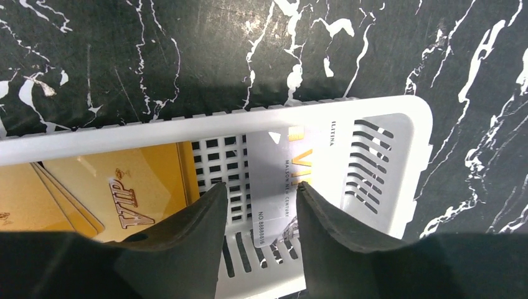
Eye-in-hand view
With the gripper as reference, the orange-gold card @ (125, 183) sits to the left.
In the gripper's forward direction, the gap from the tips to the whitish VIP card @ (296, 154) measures 0.011 m.
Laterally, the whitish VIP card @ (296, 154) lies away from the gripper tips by 0.019 m right.
